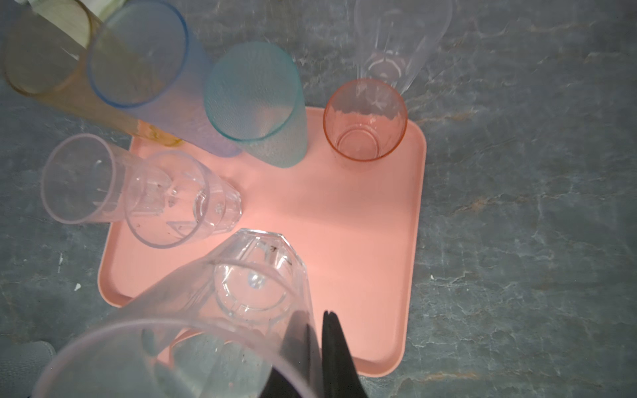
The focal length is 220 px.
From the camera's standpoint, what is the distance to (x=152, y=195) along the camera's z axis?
0.754ft

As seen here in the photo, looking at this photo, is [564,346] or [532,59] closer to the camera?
[564,346]

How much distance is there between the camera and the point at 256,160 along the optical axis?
11.43 inches

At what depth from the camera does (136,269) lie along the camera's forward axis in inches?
11.55

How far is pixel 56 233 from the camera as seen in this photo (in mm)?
320

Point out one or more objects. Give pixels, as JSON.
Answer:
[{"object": "clear tumbler", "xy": [254, 275]}]

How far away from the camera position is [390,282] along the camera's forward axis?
0.249 meters

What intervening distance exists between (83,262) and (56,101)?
0.233 metres

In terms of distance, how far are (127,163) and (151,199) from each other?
0.046 meters

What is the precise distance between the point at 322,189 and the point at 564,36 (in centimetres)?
33.2

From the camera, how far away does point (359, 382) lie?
6.0 cm

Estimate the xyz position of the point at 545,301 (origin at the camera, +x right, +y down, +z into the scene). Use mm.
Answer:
(244, 101, 231)

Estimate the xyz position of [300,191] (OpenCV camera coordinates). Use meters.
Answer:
(-0.013, -0.007, 0.277)

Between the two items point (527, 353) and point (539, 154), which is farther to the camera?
point (539, 154)

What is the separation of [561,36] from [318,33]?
291mm

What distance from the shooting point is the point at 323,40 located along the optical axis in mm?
303

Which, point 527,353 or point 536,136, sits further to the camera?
point 536,136

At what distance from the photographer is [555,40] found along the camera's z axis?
264 millimetres
